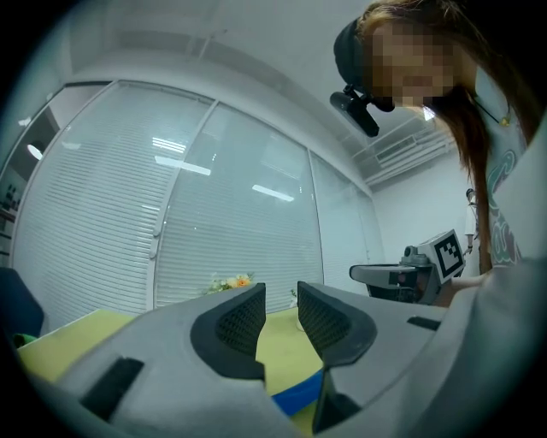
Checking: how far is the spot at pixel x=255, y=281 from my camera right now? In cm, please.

66 centimetres

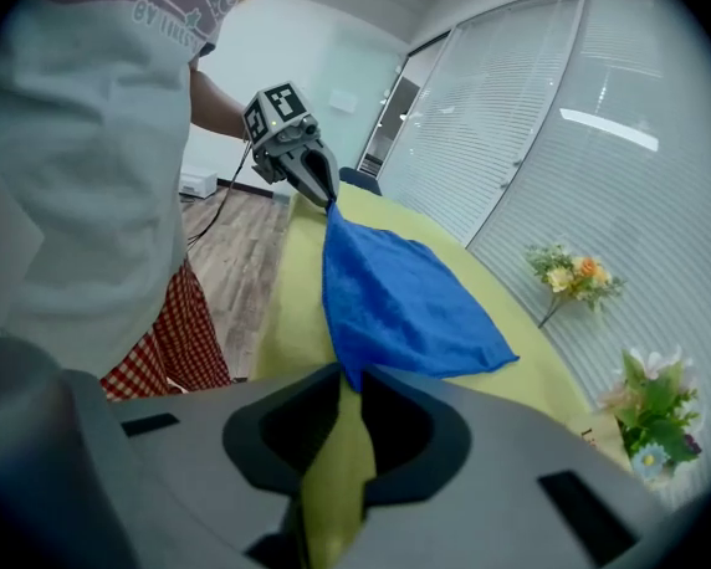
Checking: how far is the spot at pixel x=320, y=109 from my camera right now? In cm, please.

158 centimetres

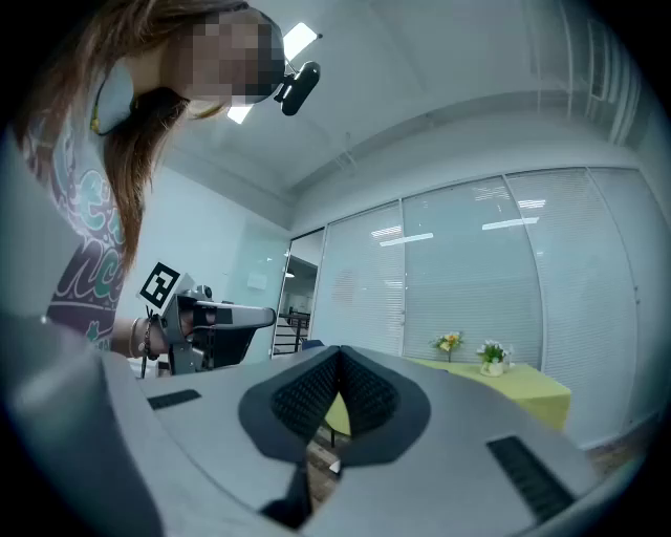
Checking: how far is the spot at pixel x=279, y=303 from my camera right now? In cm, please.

254 centimetres

